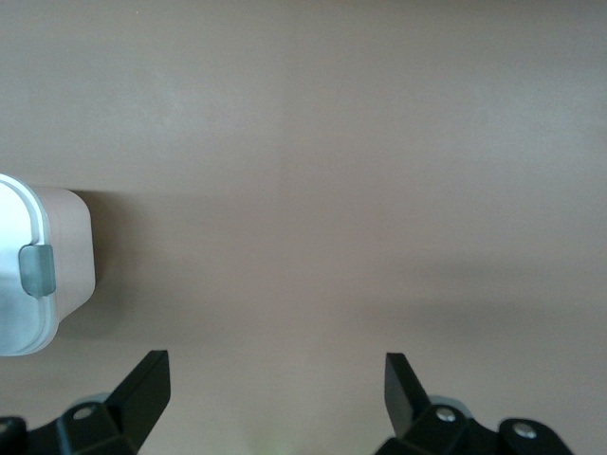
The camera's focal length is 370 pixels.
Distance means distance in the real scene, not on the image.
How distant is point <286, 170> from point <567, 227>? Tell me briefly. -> 17.9 inches or so.
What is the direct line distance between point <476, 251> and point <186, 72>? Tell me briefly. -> Around 21.0 inches, point to point.
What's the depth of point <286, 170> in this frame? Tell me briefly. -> Looks like 22.7 inches.
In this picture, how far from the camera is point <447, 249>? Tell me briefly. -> Around 23.2 inches.
